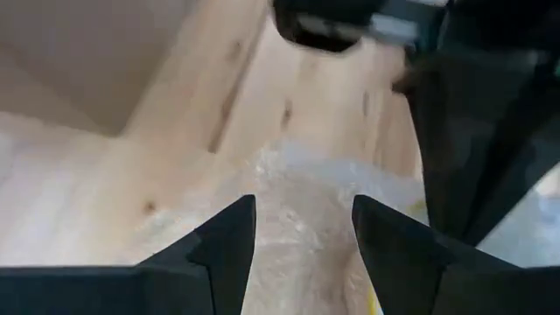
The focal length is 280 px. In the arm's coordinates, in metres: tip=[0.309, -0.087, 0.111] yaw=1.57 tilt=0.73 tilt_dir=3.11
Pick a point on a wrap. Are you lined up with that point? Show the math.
Wrap: at (297, 236)
Where the gripper would land if it went straight down: (291, 243)
Offset right in the image ≈ 0.005 m
Offset up in the image ≈ 0.005 m
Image right, in the arm's axes = (cos(yaw), sin(yaw)) = (cos(1.57), sin(1.57)) = (0.001, 1.000)
Image up, in the arm's axes = (-sin(yaw), cos(yaw)) = (-1.000, 0.001)
Move = offset right × image right + offset up × image up = 0.005 × (0.001, 1.000) + 0.005 × (-1.000, 0.001) = (-0.005, 0.005) m
Target = tip + move = (0.309, -0.087) + (-0.005, 0.005) = (0.304, -0.082) m
Distance to move = √((-0.005)² + 0.005²) = 0.007 m
Lined up (within 0.02 m)? 0.007 < 0.02, so yes
